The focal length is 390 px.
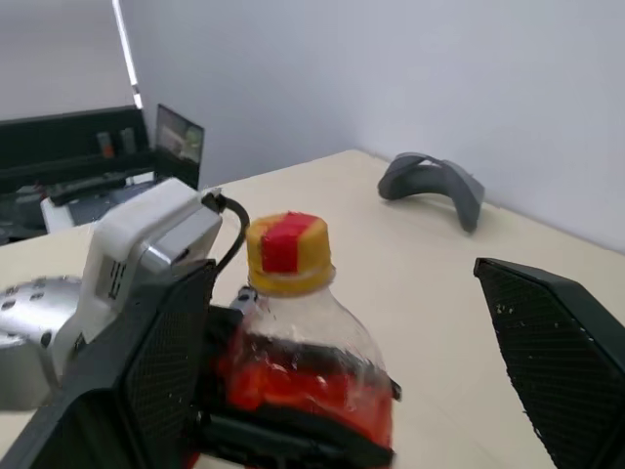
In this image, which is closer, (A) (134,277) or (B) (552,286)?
(B) (552,286)

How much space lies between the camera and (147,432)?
0.210 feet

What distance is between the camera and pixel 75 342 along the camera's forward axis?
0.619ft

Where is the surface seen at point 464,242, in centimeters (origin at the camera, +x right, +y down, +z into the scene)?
(22.1, 1.0, 54.6)

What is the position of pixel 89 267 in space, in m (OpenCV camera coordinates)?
(-0.078, 0.011, 0.136)

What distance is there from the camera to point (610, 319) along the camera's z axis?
6.9 centimetres

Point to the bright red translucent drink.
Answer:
(313, 385)

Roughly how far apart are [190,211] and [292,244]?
5.1cm

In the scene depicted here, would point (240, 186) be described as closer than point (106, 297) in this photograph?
No

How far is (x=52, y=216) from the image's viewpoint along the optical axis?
0.853m

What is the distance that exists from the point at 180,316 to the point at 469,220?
529 mm

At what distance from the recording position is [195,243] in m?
0.139

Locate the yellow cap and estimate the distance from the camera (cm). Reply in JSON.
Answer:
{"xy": [287, 253], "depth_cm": 11.6}

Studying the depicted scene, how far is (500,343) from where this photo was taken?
9.4cm

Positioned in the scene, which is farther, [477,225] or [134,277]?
[477,225]

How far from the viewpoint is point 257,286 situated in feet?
0.412

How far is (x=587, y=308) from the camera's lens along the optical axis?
70 millimetres
